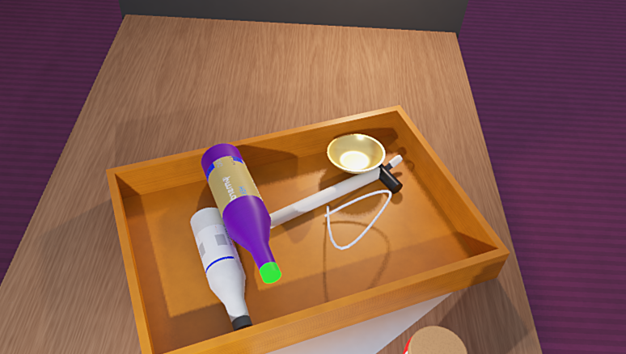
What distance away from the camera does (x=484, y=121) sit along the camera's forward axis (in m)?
2.422

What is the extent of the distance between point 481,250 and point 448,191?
128 mm

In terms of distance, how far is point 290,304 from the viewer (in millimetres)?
935

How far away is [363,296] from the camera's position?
87.1cm

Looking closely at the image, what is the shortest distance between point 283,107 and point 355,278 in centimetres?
47.5

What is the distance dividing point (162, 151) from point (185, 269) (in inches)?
11.95

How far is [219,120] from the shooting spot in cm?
124.2

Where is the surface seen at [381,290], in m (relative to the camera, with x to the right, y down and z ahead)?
(0.106, 0.176, 0.879)

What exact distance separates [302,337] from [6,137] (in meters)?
1.819

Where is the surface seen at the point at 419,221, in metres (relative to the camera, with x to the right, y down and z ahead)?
(0.201, 0.085, 1.071)

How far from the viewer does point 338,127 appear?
3.778 feet

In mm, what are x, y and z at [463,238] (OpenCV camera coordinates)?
(277, 113, 1049)

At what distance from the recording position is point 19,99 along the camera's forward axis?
7.736 ft

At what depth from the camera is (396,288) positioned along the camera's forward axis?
0.884m

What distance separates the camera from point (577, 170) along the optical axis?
225.0 cm

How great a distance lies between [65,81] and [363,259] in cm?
194.9

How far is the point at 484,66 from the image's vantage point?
2.698 metres

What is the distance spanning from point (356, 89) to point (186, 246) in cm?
57.6
